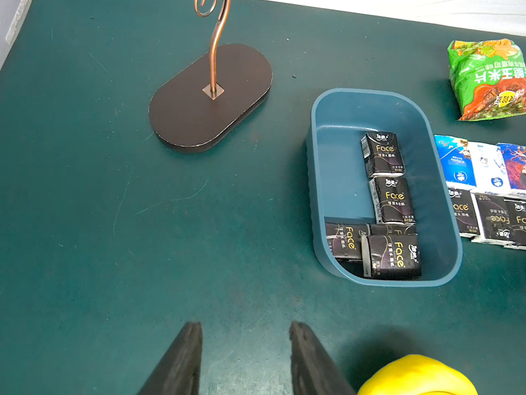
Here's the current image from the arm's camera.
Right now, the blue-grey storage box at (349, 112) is 35.2 cm from the gripper tips.
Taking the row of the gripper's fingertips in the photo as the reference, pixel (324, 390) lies below it.
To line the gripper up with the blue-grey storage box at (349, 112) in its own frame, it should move 15.3 cm right and 3.7 cm up.
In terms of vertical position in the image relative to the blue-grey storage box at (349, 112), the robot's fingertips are further down.
